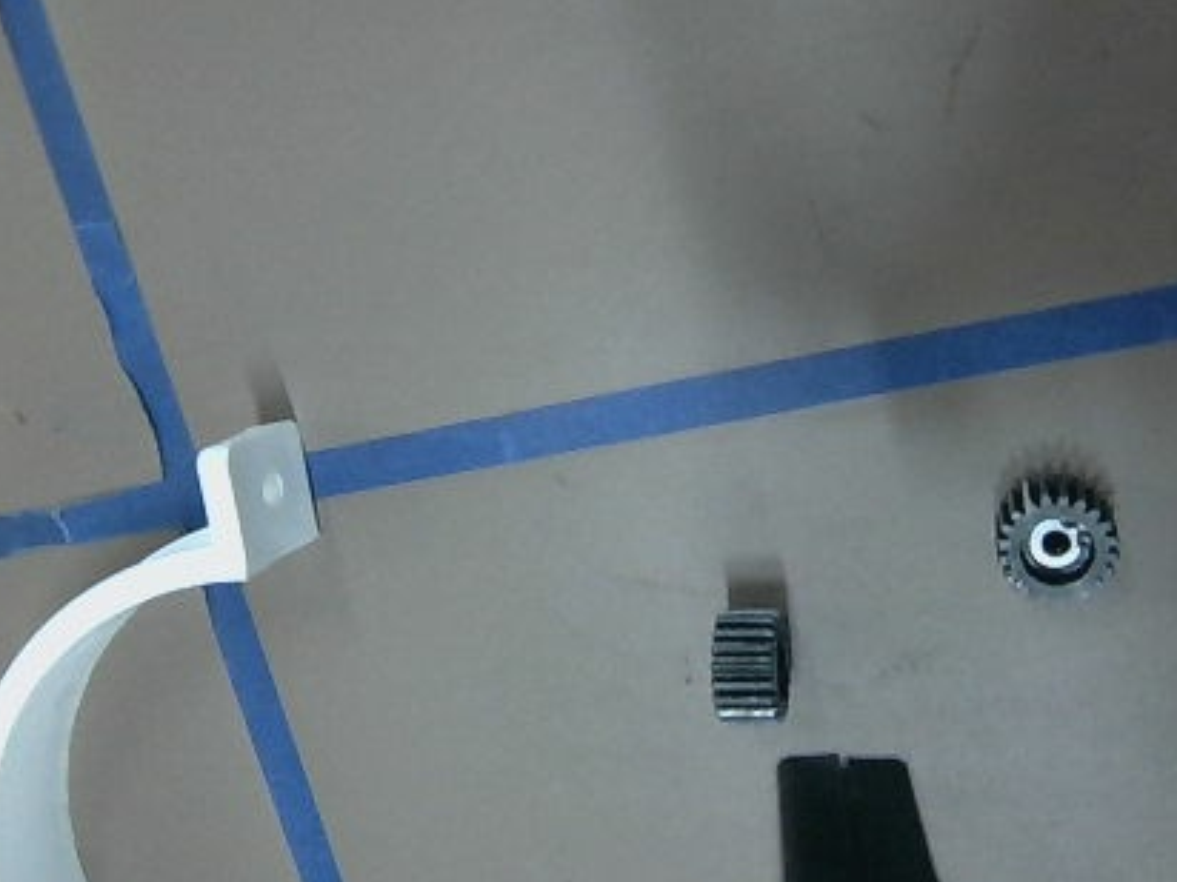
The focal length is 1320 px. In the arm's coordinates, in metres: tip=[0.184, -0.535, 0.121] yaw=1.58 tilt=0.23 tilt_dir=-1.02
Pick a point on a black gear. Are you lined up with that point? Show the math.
Black gear: at (1058, 532)
Spot straight below the gripper: (906, 537)
Gap right in the image ≈ 0.030 m
Gap up in the image ≈ 0.004 m
Image right, in the arm's axes = (cos(yaw), sin(yaw)) = (cos(1.58), sin(1.58)) = (-0.009, 1.000)
Image up, in the arm's axes = (-sin(yaw), cos(yaw)) = (-1.000, -0.009)
Move = gap right × image right + gap up × image up = 0.030 × (-0.009, 1.000) + 0.004 × (-1.000, -0.009) = (-0.004, 0.030) m
New position = tip + move = (0.184, -0.535) + (-0.004, 0.030) = (0.180, -0.505) m
Length of the move = √((-0.004)² + 0.030²) = 0.030 m
Lined up (within 0.02 m)? 0.030 ≥ 0.02, so no
